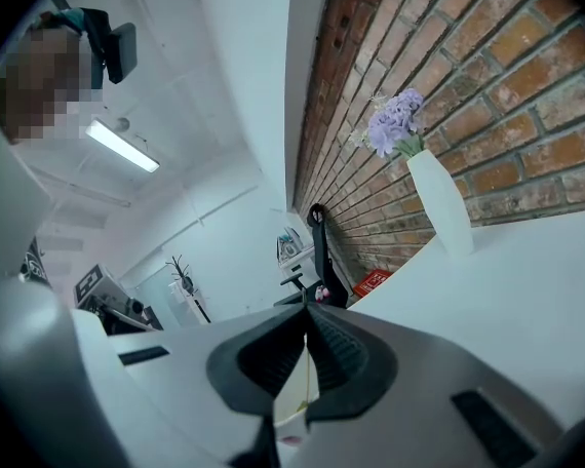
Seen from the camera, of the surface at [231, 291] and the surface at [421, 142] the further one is the surface at [231, 291].
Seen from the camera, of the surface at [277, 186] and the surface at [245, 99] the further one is the surface at [277, 186].
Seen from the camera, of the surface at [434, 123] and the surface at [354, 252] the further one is the surface at [354, 252].
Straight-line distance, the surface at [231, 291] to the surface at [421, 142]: 2.985 meters.
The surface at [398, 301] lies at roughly 0.238 meters from the camera.
